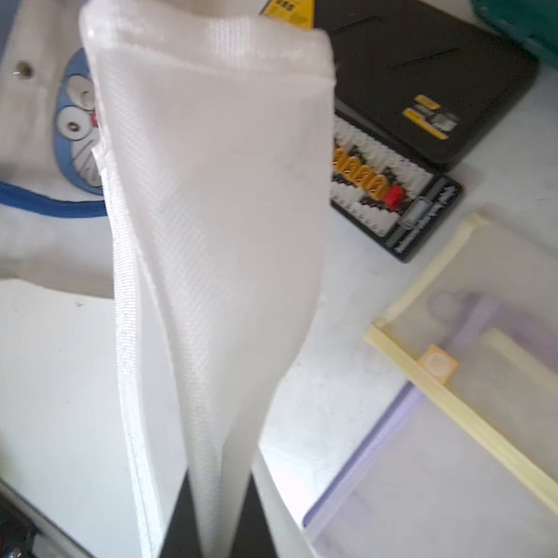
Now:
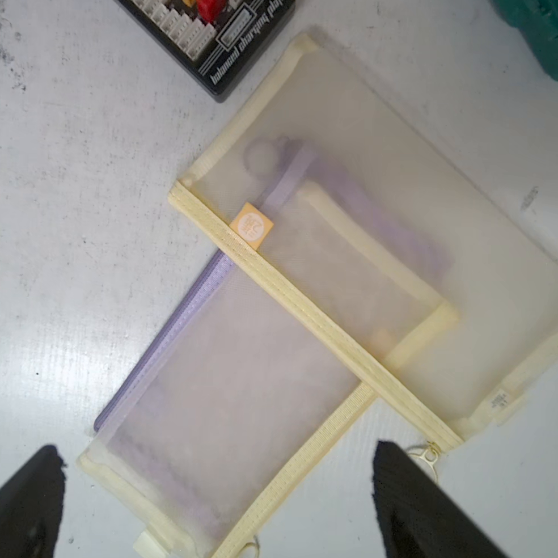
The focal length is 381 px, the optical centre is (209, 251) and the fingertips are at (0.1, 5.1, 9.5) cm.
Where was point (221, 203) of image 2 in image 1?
[409, 342]
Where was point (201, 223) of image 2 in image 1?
[392, 357]
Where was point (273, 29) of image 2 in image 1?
[446, 211]
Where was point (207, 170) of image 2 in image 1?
[396, 316]
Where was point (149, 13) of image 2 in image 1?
[348, 208]
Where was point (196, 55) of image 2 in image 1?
[384, 233]
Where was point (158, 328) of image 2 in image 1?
[357, 443]
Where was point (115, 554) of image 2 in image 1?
out of view
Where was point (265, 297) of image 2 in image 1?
[457, 429]
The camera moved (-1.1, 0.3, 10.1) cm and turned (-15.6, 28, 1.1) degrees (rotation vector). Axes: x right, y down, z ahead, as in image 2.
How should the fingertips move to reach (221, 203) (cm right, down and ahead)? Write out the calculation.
Match in image 1: (409, 342)
Lens distortion: small, but non-square pixels can throw off triangulation
Depth by eye: about 24.0 cm
Right of the camera = (x - centre x) * depth / focal length = (221 - 209) * 24.0 / 381 = 0.8 cm
Down from the camera = (y - centre y) * depth / focal length = (203 - 251) * 24.0 / 381 = -3.0 cm
From the fingertips = (right, down, depth) - fingertips = (0.8, -3.0, 24.0) - (0.1, 5.1, 9.5) = (0.7, -8.1, 14.5) cm
Between the fingers? no
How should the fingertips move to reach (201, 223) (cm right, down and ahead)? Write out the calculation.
Match in image 1: (392, 357)
Lens distortion: small, but non-square pixels can throw off triangulation
Depth by eye: about 22.6 cm
Right of the camera = (x - centre x) * depth / focal length = (201 - 209) * 22.6 / 381 = -0.5 cm
Down from the camera = (y - centre y) * depth / focal length = (223 - 251) * 22.6 / 381 = -1.7 cm
From the fingertips = (right, down, depth) - fingertips = (-0.5, -1.7, 22.6) - (0.1, 5.1, 9.5) = (-0.6, -6.8, 13.1) cm
Between the fingers? no
